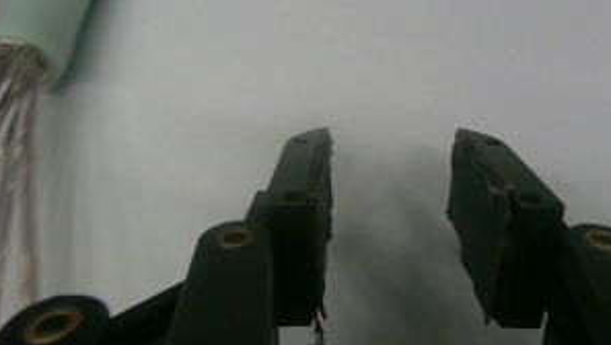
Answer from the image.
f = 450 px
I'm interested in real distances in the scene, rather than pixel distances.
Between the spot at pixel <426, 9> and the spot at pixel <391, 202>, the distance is 7.8 cm.
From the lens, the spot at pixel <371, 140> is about 13.0 cm away.
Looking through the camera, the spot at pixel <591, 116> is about 12.4 cm away.
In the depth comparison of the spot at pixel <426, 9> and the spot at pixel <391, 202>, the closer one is the spot at pixel <391, 202>.
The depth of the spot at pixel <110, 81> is 15.6 cm.
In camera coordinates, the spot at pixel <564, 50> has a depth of 13.7 cm.
